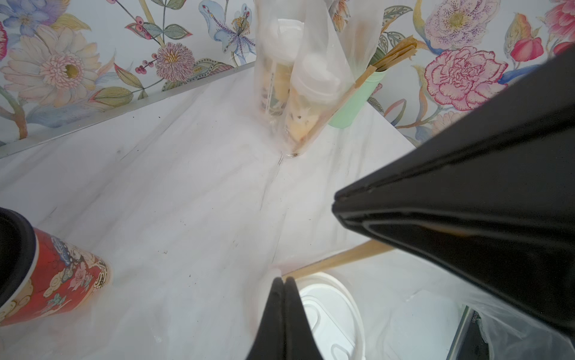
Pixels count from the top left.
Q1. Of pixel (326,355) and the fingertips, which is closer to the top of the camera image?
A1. The fingertips are closer to the top edge than pixel (326,355).

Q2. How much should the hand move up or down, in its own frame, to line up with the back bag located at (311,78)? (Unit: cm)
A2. The gripper should go 7.4 centimetres up.

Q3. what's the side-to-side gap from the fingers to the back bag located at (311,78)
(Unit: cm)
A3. Close to 3.7 centimetres to the right.

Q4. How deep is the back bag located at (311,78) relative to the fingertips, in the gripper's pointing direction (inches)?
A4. Roughly 9.7 inches ahead of the tips.

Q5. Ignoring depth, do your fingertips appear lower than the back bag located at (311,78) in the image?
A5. Yes.

